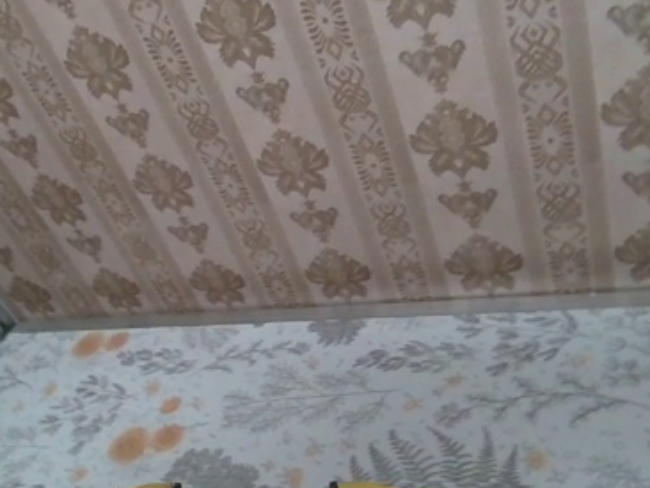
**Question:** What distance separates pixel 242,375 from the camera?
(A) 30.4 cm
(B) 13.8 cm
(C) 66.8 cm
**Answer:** (C) 66.8 cm

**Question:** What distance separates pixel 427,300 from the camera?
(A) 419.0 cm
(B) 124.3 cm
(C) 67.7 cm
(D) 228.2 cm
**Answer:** (C) 67.7 cm

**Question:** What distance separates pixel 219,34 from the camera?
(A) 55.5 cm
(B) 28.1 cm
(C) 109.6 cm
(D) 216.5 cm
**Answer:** (A) 55.5 cm

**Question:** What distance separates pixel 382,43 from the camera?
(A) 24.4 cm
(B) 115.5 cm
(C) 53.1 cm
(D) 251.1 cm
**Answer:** (C) 53.1 cm

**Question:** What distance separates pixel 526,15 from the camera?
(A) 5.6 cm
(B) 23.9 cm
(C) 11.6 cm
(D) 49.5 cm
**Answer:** (D) 49.5 cm

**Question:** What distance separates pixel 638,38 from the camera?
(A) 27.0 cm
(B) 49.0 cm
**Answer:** (B) 49.0 cm

